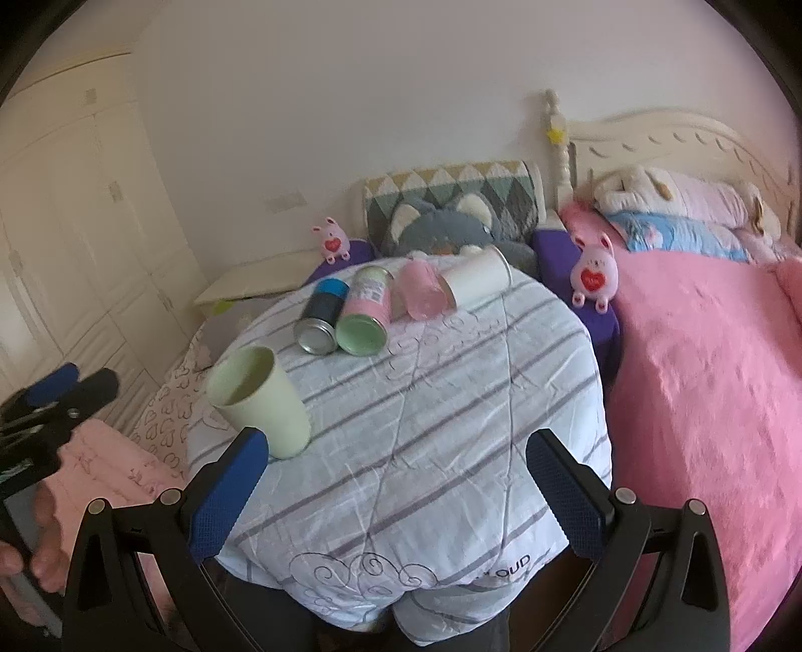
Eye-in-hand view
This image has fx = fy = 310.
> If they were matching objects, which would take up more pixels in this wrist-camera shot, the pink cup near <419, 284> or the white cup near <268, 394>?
the white cup
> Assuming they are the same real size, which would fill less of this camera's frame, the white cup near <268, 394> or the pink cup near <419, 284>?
the pink cup
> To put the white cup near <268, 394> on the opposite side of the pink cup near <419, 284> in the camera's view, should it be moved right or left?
right
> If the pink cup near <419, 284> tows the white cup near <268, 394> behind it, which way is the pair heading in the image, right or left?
right
